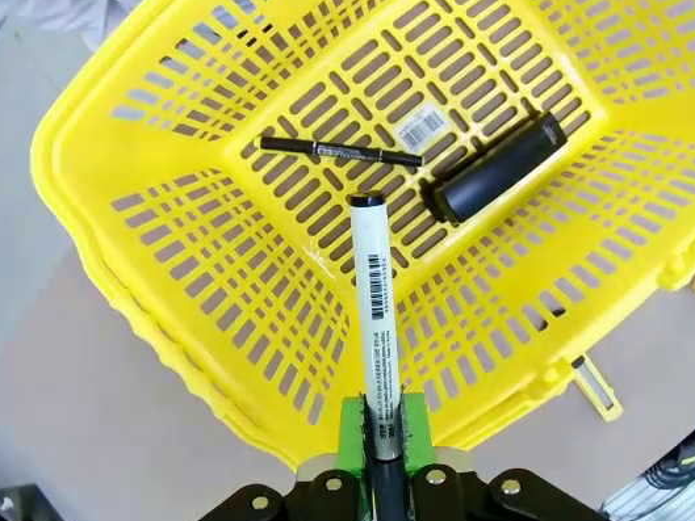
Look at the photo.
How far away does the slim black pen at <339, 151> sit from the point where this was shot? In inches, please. 14.1 in
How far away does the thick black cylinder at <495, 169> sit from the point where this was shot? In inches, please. 12.7 in
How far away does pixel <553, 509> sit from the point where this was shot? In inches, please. 3.5 in
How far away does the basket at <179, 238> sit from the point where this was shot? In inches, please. 10.2 in
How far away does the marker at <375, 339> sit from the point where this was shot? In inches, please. 5.2 in
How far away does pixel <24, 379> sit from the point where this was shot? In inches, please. 17.6 in
